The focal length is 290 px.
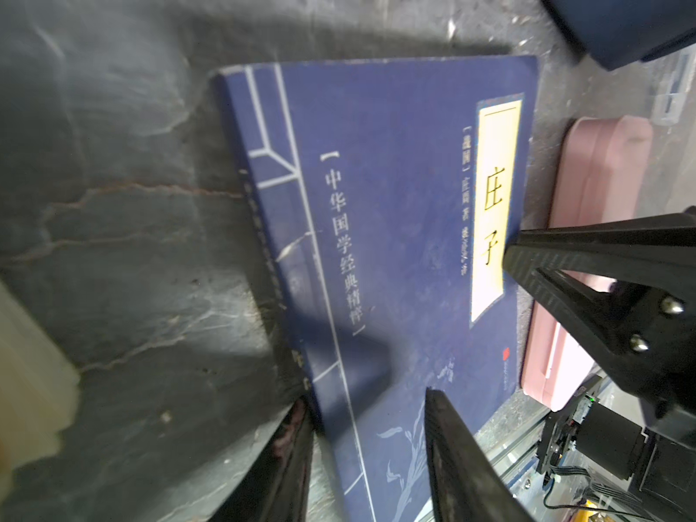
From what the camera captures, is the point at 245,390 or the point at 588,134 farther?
the point at 588,134

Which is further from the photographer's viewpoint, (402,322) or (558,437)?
(558,437)

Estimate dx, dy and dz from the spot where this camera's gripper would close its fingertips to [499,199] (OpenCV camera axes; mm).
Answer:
(60, -73, 28)

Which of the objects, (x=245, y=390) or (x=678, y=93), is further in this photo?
(x=678, y=93)

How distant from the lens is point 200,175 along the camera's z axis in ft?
0.230

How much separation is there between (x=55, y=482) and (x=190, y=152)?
0.074 meters

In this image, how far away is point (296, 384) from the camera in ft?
0.333

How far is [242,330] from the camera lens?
8.6 centimetres

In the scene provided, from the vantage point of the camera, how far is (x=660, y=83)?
263mm

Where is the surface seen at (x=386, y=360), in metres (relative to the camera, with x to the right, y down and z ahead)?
(0.014, 0.031, 0.100)

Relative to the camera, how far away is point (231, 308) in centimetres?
8.2

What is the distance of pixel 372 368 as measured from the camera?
0.315 feet

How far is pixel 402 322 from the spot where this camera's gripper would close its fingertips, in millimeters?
30

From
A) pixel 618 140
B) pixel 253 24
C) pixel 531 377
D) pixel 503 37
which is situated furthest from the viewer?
pixel 531 377

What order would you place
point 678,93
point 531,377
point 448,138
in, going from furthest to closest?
point 678,93 > point 531,377 > point 448,138

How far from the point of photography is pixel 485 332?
145 millimetres

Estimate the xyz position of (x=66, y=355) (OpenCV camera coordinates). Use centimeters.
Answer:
(-5.8, 1.8, 6.6)

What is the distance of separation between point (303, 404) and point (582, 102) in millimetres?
231

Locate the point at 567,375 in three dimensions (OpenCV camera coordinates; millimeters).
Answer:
(163, 79, 206)

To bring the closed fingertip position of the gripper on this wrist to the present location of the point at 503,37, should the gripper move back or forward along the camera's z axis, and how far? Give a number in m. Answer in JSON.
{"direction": "forward", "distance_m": 0.021}

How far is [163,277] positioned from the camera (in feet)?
0.236

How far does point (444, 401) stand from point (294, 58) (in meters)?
0.098

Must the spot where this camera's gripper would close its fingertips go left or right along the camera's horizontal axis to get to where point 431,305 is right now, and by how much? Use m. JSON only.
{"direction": "right", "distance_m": 0.025}

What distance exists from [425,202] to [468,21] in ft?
0.232

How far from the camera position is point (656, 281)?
0.103 meters

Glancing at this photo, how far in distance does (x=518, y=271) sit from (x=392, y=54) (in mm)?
109

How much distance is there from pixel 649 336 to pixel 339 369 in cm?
12.6
